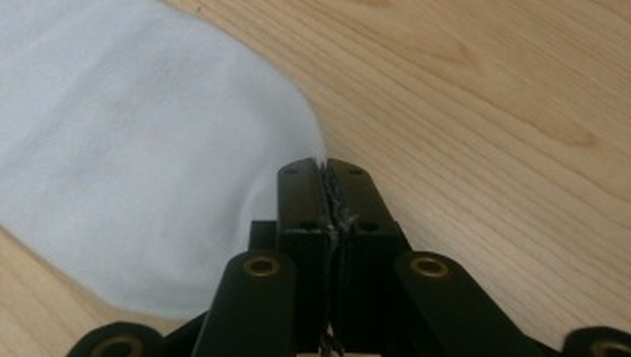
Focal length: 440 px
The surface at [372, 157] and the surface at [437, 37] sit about 2.0 inches from each other.
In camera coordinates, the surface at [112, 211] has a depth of 4.1 inches.
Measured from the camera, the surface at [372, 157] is 5.6 inches away.
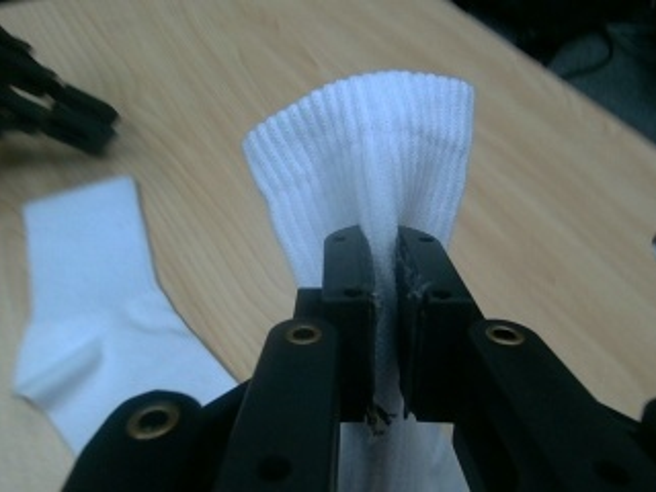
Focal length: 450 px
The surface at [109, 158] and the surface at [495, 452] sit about 13.5 inches from each other.
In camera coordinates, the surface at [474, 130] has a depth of 14.9 inches.
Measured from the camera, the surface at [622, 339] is 11.0 inches away.
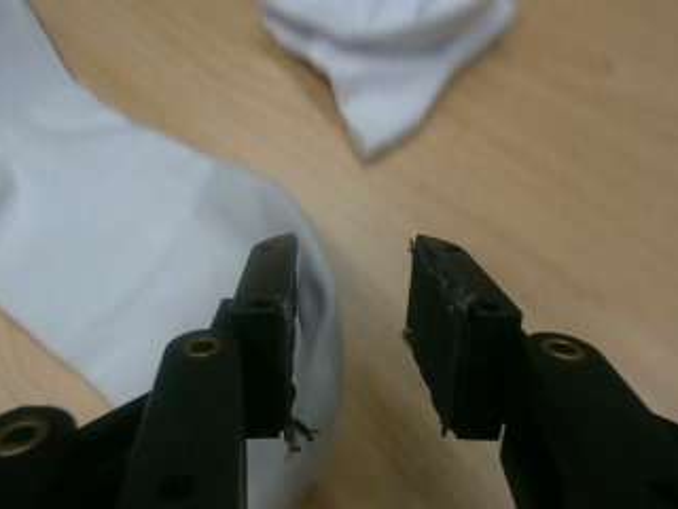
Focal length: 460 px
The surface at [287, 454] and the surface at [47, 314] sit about 3.4 inches from each other.
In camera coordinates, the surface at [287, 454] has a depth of 5.0 inches.
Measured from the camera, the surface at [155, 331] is 5.5 inches away.
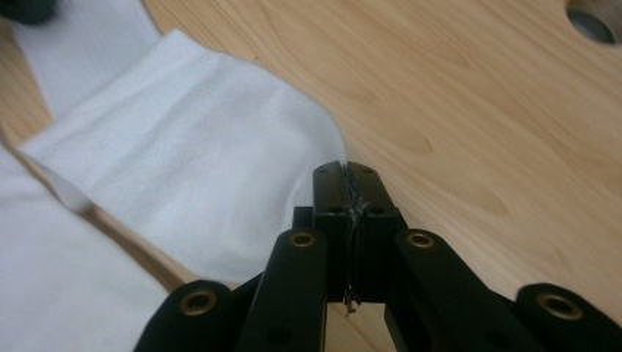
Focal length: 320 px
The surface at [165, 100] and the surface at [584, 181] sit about 9.2 inches from each other.
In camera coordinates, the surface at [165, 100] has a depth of 6.8 inches.
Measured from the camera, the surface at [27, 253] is 5.6 inches away.
